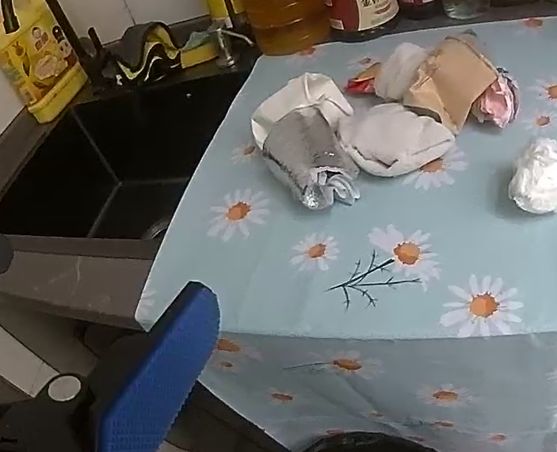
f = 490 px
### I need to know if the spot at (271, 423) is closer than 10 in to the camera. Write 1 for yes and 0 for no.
0

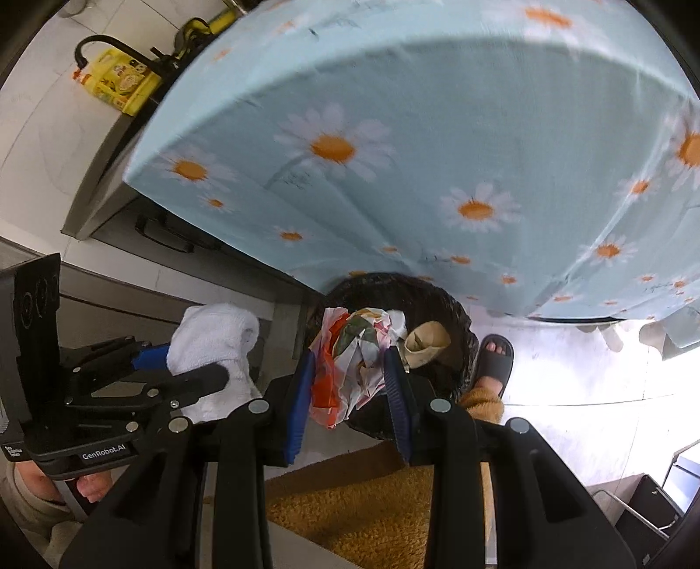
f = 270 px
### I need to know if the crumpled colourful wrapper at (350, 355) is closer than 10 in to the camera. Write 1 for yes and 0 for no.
1

